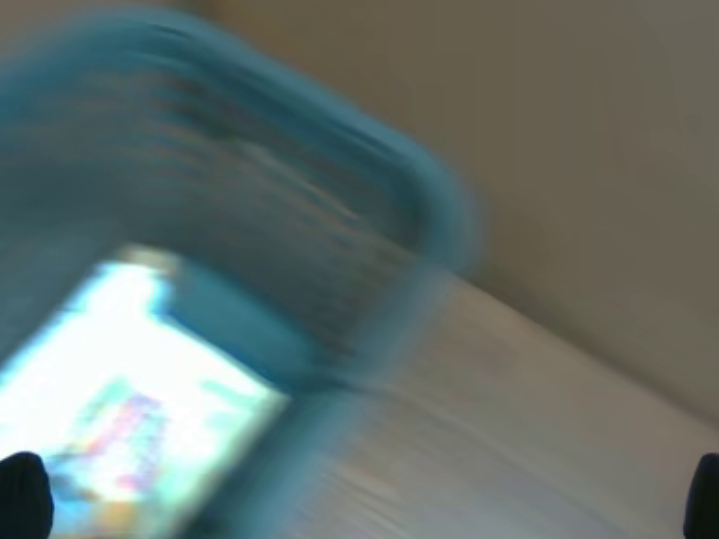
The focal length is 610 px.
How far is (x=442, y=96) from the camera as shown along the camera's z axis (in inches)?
22.93

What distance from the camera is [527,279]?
0.680 m

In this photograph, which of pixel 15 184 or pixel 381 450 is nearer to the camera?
pixel 15 184

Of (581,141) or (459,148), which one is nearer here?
(581,141)

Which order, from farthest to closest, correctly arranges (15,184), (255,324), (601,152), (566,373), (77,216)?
(566,373)
(255,324)
(601,152)
(77,216)
(15,184)

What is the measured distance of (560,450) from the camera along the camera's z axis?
24.09 inches

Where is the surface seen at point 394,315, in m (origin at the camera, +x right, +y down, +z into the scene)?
(0.018, 0.024, 0.316)

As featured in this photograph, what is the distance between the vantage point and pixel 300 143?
41.4 centimetres

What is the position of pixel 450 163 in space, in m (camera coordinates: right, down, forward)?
(0.094, -0.109, 0.631)

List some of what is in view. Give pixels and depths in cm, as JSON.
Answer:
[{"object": "basket", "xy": [225, 141], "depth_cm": 45.4}]

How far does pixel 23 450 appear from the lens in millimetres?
468

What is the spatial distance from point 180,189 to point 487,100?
0.946ft

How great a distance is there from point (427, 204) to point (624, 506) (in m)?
0.418

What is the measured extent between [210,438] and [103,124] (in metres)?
0.265

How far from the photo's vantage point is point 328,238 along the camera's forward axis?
0.465 m

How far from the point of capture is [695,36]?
0.431m

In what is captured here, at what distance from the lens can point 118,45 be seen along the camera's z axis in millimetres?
406

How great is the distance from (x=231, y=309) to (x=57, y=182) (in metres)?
0.191
